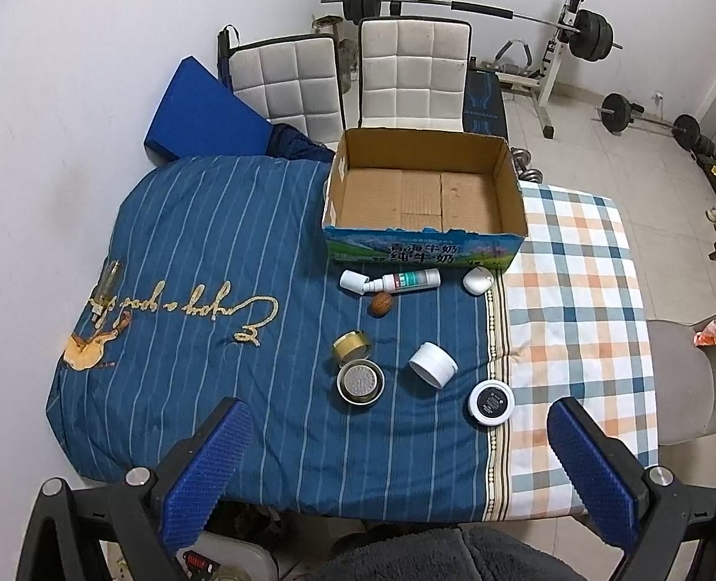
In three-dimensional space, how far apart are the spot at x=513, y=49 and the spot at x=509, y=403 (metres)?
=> Approximately 1.934 m.
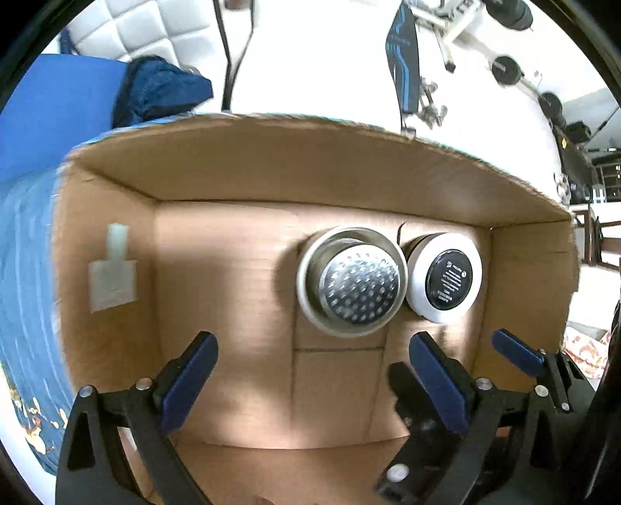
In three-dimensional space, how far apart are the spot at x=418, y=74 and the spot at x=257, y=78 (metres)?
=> Approximately 0.698 m.
